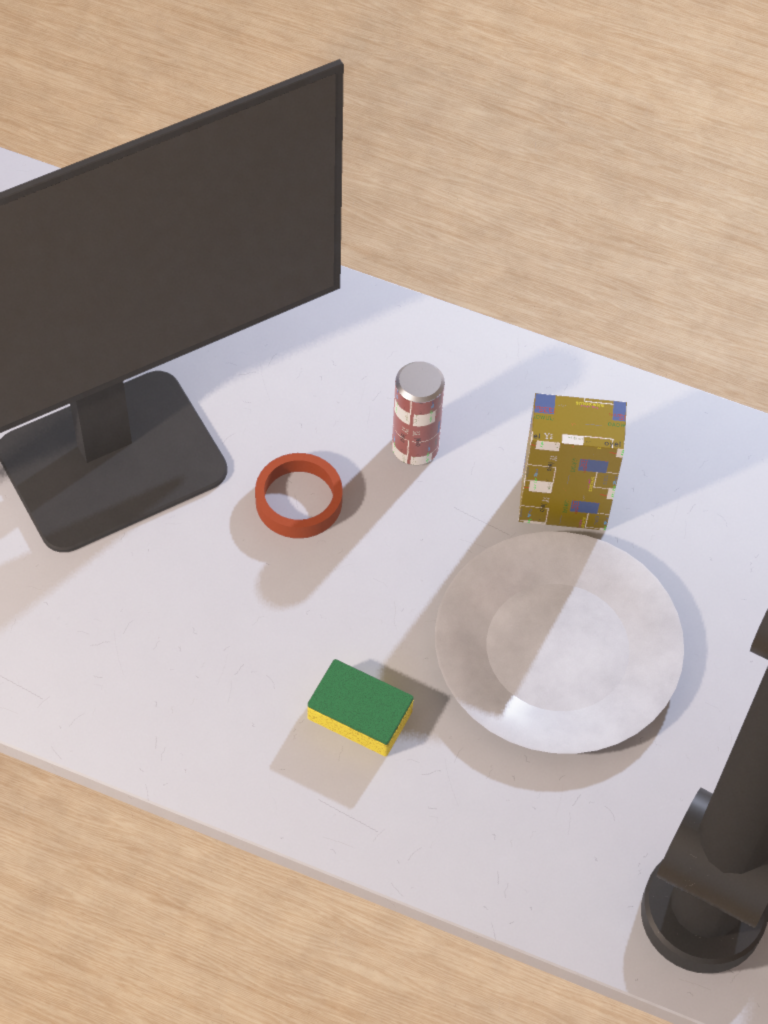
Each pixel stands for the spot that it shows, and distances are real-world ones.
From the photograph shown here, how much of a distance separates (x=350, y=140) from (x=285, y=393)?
144.5 centimetres

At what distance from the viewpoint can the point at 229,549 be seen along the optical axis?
7.521 ft

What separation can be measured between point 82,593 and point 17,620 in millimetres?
74

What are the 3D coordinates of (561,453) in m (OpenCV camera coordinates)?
(0.184, -0.061, 2.193)

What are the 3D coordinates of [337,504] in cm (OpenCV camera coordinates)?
(-5.1, -0.8, 229.7)

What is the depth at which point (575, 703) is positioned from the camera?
2.204 meters

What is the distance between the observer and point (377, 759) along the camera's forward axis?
7.118ft

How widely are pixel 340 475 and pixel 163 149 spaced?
1.677ft

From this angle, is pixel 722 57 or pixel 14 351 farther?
pixel 722 57

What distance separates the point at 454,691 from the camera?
2189 mm

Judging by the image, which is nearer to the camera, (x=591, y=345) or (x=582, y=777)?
(x=582, y=777)

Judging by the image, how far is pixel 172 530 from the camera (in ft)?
7.555

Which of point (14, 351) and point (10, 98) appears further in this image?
point (10, 98)

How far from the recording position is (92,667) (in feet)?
7.267

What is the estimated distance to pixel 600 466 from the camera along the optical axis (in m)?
2.207

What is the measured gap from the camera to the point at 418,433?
2293 mm

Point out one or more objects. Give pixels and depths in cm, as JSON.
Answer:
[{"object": "can", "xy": [417, 412], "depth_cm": 225.8}, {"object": "monitor", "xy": [155, 295], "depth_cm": 213.2}]

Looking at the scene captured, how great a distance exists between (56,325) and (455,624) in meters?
0.523
